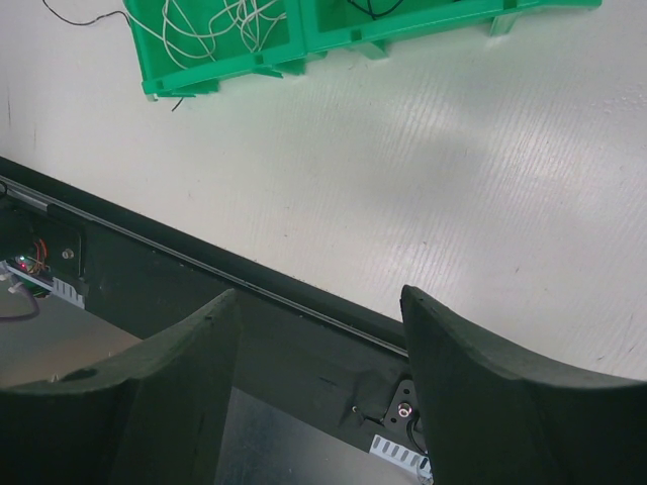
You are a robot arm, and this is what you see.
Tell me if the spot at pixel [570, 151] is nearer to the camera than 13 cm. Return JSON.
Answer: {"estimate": false}
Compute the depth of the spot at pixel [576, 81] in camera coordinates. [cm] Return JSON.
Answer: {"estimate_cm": 27.8}
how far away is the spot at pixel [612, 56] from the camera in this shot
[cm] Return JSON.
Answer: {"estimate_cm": 26.8}
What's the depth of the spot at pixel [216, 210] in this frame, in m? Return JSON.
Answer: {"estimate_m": 0.412}
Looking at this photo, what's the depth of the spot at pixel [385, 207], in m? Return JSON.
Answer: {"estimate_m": 0.351}
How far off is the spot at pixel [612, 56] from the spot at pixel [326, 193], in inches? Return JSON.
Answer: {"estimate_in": 9.2}
